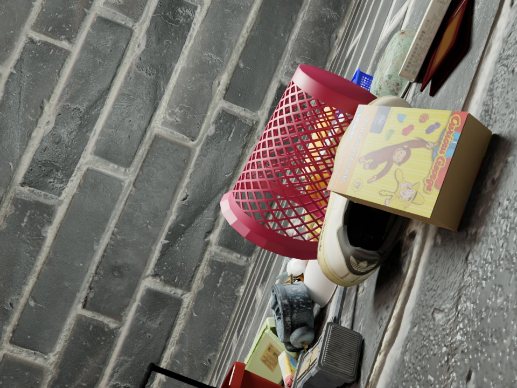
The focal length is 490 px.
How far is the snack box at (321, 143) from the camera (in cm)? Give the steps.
Edge pixels: (330, 107), (308, 177)
Actual span across the line of sight: about 16.6 cm
Apparent span = sqrt((330 - 308)^2 + (177 - 107)^2) = 73 px
Distance from the camera = focal length * actual span / apparent span = 490 * 16.6 / 73 = 111.4 cm
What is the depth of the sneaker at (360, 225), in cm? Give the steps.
Edge pixels: (395, 95), (346, 286)
Actual span across the line of sight: about 21.9 cm
Apparent span = sqrt((395 - 346)^2 + (286 - 95)^2) = 197 px
Distance from the camera = focal length * actual span / apparent span = 490 * 21.9 / 197 = 54.5 cm
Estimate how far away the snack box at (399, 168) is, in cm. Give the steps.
Edge pixels: (342, 136), (476, 175)
Actual span across the line of sight: about 12.5 cm
Apparent span = sqrt((476 - 342)^2 + (175 - 136)^2) = 140 px
Distance from the camera = focal length * actual span / apparent span = 490 * 12.5 / 140 = 43.8 cm
